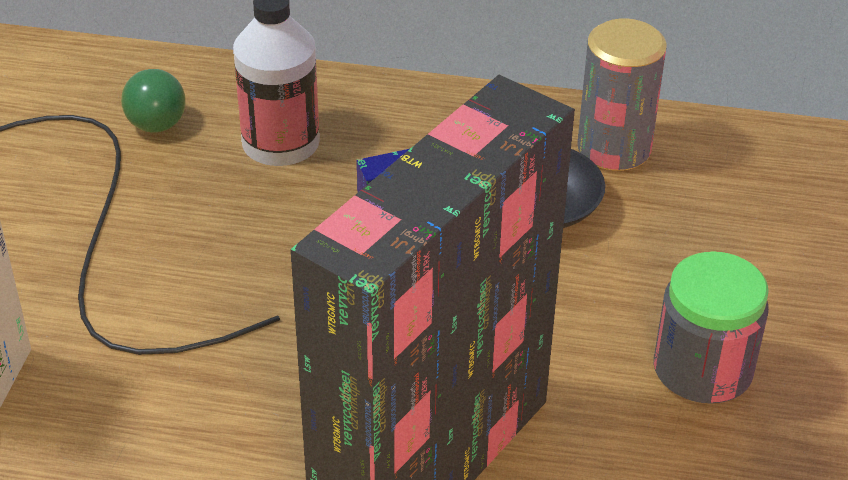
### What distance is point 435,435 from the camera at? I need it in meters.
1.02

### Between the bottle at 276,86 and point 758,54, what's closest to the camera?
bottle at 276,86

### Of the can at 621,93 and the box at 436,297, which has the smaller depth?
box

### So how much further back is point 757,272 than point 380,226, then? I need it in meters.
0.25

